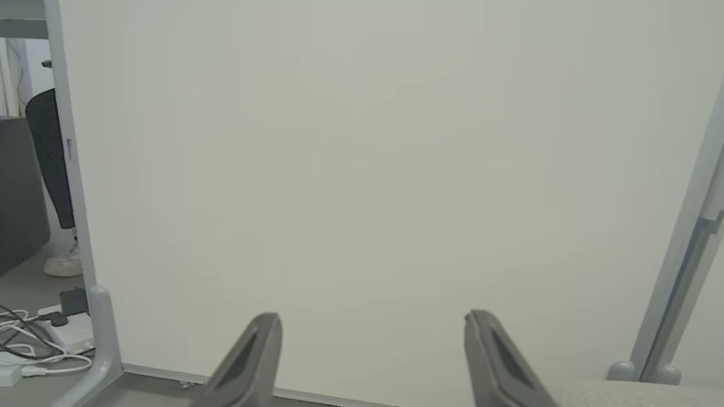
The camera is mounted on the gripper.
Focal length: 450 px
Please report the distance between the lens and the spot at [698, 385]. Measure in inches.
27.7 inches
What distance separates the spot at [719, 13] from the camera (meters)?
0.596 meters
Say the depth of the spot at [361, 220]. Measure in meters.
0.720 meters
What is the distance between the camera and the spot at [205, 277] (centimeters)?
78.1 centimeters
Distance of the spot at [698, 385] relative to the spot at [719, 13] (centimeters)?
56.1 centimeters
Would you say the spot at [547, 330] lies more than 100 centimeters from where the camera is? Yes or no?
No
